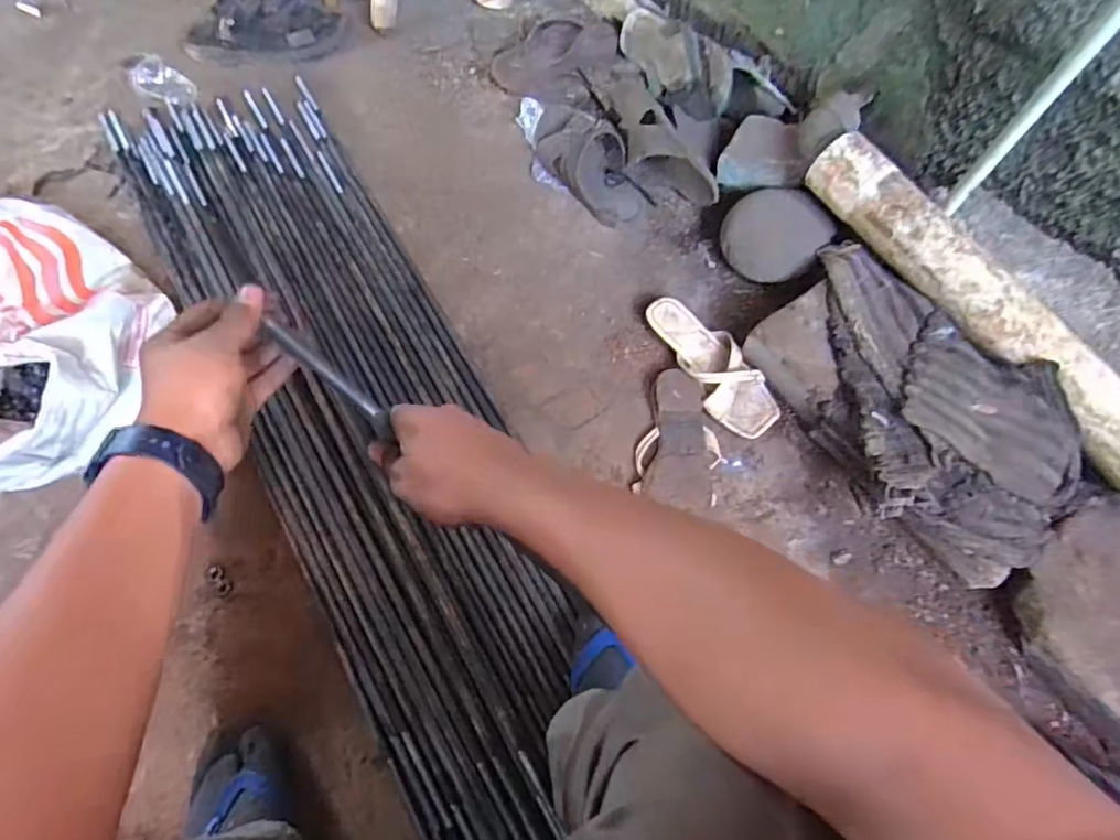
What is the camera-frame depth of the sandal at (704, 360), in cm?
88.3
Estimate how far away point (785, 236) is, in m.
0.937
